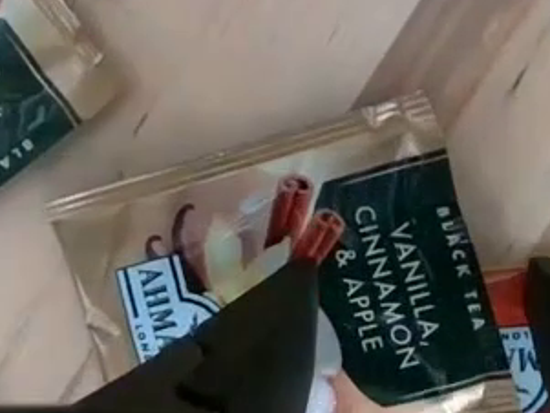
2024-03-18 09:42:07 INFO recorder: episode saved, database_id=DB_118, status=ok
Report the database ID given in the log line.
The database ID is DB_118.
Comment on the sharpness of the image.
Slightly soft, but large text is readable
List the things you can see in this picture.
Tea sachets, dark gripper fingers, wooden surface
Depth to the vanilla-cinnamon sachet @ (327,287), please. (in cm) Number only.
11
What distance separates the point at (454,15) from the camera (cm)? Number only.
10
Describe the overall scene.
A tea sachet with a gold-toned wrapper and a dark green label lies on a pale wooden surface, with a dark gripper finger in front of it. Parts of other packets show at the upper left and the right edge.
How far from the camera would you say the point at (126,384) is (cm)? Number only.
7
